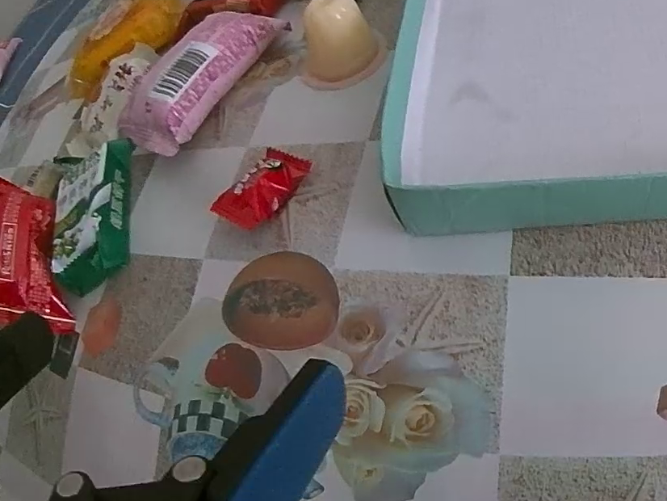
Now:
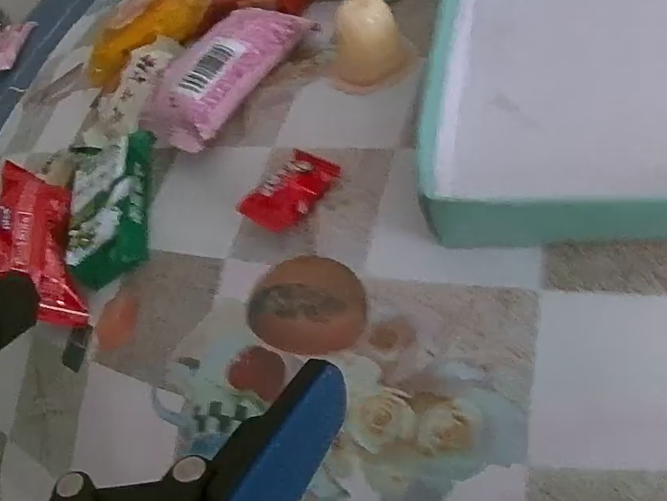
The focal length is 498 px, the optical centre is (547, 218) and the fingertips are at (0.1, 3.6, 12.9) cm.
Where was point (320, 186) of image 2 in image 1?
[291, 182]
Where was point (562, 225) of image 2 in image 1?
[532, 210]
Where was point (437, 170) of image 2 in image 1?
[404, 160]
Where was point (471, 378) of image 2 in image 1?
[441, 367]
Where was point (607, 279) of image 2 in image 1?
[578, 263]
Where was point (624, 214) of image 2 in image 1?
[590, 194]
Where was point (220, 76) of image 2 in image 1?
[194, 79]
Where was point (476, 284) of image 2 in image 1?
[446, 272]
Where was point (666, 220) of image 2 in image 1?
[639, 200]
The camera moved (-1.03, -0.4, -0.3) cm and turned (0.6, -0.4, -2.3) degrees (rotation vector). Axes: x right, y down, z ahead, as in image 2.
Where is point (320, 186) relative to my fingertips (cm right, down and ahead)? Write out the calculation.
Match in image 1: (291, 182)
Lens distortion: too large to triangulate
Depth: about 19.0 cm
Right of the camera: about -9.3 cm
Down from the camera: about -1.3 cm
From the fingertips = (right, down, depth) - fingertips = (-9.3, -1.3, 19.0) - (0.1, 3.6, 12.9) = (-9.4, -4.9, 6.1) cm
Would closing now pinch that exact spot? no
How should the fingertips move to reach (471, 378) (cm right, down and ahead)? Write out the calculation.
Match in image 1: (441, 367)
Lens distortion: too large to triangulate
Depth: about 15.6 cm
Right of the camera: about -2.5 cm
Down from the camera: about 5.3 cm
From the fingertips = (right, down, depth) - fingertips = (-2.5, 5.3, 15.6) - (0.1, 3.6, 12.9) = (-2.6, 1.7, 2.7) cm
Would closing now pinch that exact spot? no
